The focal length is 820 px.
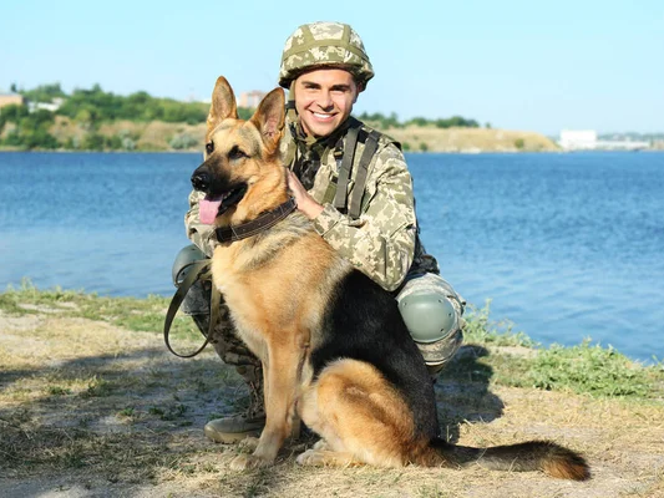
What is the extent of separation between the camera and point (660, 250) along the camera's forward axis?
20375mm

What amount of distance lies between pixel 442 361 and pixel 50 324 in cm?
486

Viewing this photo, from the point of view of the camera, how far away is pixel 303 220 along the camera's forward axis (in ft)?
15.2

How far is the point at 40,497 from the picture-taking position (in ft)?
12.6

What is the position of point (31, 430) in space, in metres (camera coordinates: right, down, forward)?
(-1.79, 1.08, 4.87)

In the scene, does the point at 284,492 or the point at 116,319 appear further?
the point at 116,319

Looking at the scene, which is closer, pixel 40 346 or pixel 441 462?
pixel 441 462

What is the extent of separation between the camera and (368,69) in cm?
523

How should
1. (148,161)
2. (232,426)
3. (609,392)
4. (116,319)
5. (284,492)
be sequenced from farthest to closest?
(148,161)
(116,319)
(609,392)
(232,426)
(284,492)

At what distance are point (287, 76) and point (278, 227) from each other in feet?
4.14

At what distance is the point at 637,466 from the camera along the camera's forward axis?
180 inches

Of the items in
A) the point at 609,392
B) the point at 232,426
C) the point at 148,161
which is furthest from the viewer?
the point at 148,161

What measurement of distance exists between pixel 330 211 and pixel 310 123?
866 millimetres

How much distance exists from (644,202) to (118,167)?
4321cm

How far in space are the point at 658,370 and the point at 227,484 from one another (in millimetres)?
4624

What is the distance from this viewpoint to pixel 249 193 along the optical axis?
14.9 ft

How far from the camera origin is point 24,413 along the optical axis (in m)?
5.23

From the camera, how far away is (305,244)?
451 centimetres

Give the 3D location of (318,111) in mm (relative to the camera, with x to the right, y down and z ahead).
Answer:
(-86, -866, 5148)

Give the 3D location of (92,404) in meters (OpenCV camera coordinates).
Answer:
(-1.64, 1.07, 5.62)

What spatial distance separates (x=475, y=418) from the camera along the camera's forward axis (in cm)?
569

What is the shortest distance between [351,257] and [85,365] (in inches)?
131

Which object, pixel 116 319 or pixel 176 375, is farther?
pixel 116 319
